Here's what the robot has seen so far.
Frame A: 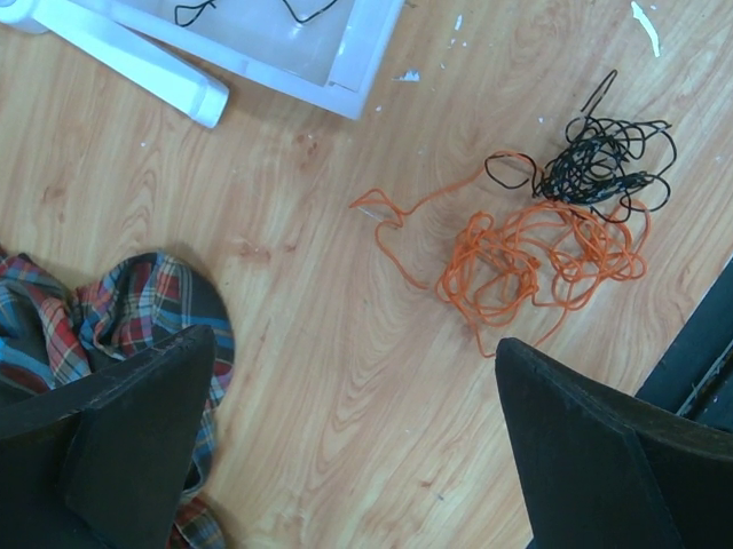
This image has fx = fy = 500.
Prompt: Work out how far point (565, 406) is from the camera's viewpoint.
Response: About 9.9 centimetres.

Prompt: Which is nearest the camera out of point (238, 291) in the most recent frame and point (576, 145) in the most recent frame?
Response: Point (576, 145) in the most recent frame.

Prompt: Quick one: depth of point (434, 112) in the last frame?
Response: About 32.1 centimetres.

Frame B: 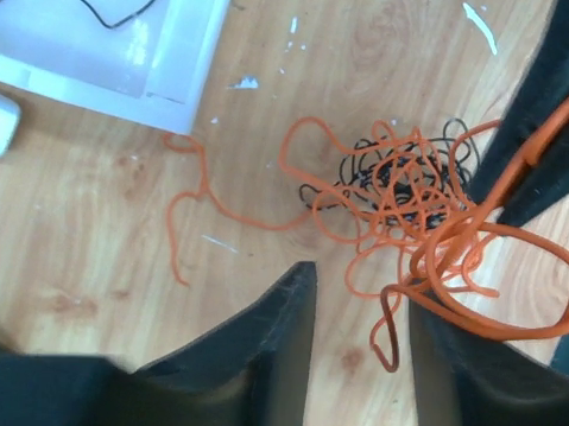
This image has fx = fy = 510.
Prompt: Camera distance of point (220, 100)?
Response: About 30.3 centimetres.

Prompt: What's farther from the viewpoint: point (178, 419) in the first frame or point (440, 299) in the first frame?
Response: Point (440, 299) in the first frame.

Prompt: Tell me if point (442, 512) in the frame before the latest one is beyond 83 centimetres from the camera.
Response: No.

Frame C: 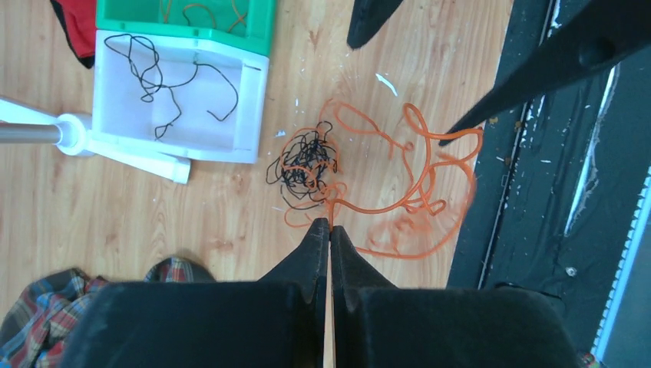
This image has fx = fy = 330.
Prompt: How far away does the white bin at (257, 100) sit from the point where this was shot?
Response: About 37.1 centimetres.

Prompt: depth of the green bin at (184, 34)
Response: About 33.2 centimetres.

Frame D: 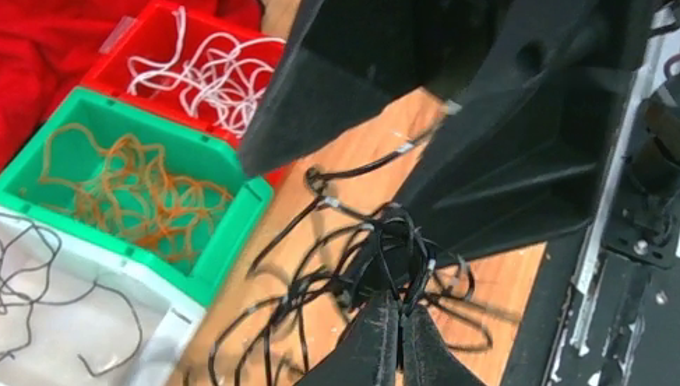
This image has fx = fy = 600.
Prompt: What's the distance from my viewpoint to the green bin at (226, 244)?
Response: About 51.1 centimetres.

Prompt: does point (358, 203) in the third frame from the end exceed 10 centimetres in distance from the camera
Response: Yes.

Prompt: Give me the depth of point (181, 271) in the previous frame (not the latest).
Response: About 42.6 centimetres.

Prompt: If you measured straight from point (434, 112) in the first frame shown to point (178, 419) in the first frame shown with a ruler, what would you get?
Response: About 26.2 centimetres.

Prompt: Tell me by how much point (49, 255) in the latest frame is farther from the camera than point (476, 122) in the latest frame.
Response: About 34.9 centimetres.

